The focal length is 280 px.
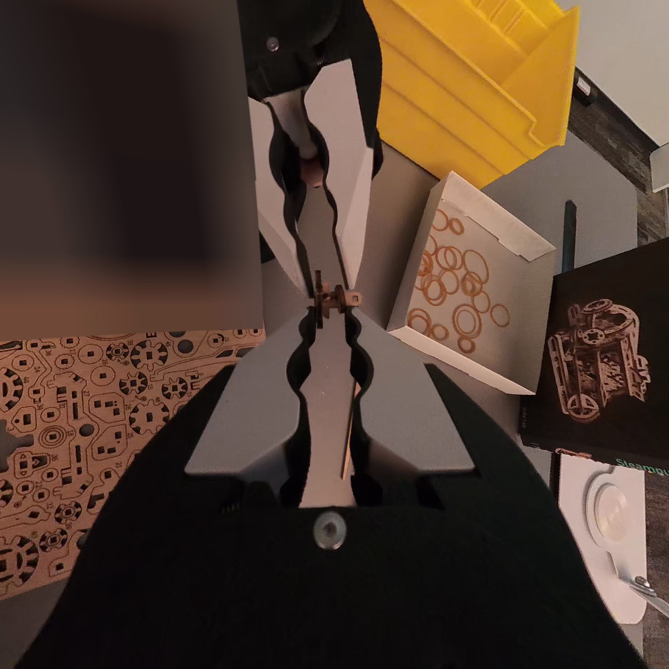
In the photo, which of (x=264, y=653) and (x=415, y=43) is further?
(x=415, y=43)

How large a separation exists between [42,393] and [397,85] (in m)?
0.362

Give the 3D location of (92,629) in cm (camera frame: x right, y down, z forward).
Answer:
(-3.4, 4.2, 4.0)

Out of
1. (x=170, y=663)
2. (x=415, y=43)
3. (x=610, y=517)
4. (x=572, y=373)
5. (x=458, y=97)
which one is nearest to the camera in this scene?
(x=170, y=663)

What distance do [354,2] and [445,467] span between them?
0.628 feet

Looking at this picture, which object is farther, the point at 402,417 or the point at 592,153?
the point at 592,153

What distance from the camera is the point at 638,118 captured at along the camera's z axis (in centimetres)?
216.5

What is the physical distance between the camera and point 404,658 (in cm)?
3.8

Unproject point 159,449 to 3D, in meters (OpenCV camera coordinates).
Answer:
(-0.043, 0.028, 0.068)

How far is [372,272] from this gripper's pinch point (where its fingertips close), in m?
0.142

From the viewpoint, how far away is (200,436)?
7.1cm

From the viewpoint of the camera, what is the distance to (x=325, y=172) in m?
0.133

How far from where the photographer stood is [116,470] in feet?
0.597

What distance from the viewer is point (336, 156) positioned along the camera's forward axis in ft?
0.430

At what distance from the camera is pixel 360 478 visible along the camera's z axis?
240mm

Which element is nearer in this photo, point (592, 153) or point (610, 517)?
point (610, 517)

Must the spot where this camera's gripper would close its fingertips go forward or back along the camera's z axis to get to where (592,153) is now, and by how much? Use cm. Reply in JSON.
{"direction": "forward", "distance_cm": 32.3}

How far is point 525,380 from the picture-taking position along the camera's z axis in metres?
0.306

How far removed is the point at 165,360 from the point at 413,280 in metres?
0.216

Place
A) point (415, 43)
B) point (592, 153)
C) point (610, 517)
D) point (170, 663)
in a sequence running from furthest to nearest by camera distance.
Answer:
point (592, 153) → point (610, 517) → point (415, 43) → point (170, 663)

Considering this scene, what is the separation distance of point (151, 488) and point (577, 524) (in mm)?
451

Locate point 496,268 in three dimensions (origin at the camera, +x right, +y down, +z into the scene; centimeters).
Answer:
(19.8, -8.1, 34.4)

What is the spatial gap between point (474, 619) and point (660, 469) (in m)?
0.289

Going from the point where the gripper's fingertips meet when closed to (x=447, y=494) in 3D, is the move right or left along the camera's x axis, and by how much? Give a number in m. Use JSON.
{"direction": "right", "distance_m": 0.025}

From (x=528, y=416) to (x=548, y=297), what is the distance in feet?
0.449

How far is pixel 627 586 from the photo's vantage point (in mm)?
333

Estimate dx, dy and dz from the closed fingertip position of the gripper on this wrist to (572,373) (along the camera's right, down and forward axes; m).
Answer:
(0.240, 0.052, 0.128)
